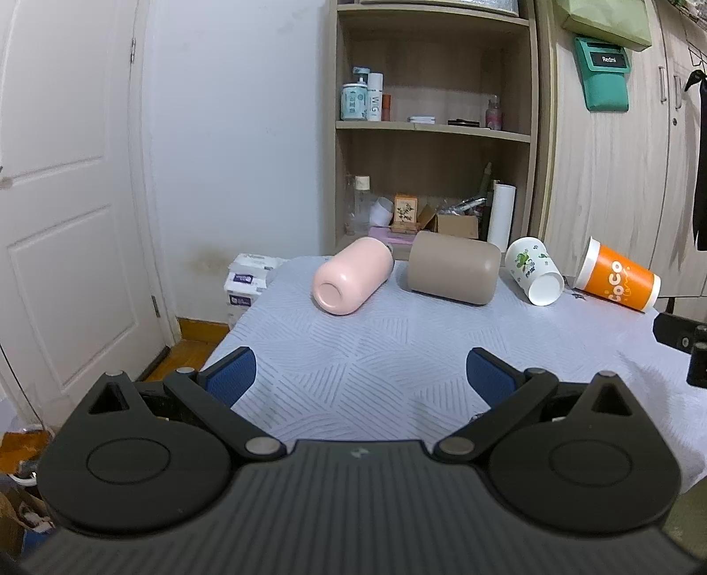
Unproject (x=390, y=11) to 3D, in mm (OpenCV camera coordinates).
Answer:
(78, -614, 588)

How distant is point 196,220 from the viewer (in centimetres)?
121.5

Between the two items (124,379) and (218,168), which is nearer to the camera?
(124,379)

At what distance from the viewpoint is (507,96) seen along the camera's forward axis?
772mm

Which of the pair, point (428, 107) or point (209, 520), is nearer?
point (209, 520)

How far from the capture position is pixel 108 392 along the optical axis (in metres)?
0.07

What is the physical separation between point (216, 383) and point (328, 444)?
62 mm

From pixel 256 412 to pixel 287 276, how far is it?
25.2cm

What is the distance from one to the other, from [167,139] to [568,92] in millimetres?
1355

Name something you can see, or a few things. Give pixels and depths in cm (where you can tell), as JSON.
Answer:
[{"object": "white door", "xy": [66, 220]}, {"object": "orange CoCo cup", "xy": [618, 281], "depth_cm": 35.8}, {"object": "white floral paper cup", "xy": [535, 269], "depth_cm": 37.5}, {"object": "grey-white patterned cloth", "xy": [397, 349], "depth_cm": 30.2}, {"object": "taupe cup", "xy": [453, 267], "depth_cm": 36.6}, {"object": "pink cup", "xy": [351, 281], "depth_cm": 33.8}]

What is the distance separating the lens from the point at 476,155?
0.93 meters

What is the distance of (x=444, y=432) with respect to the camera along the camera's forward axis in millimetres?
208

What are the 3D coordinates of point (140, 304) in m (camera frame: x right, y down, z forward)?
(-0.926, 0.134, 1.184)

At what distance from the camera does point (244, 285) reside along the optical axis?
0.94 metres

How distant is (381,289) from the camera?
1.378ft

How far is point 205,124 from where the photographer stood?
1060 millimetres

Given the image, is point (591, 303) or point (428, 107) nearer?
point (591, 303)

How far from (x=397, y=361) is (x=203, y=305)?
4.321 feet
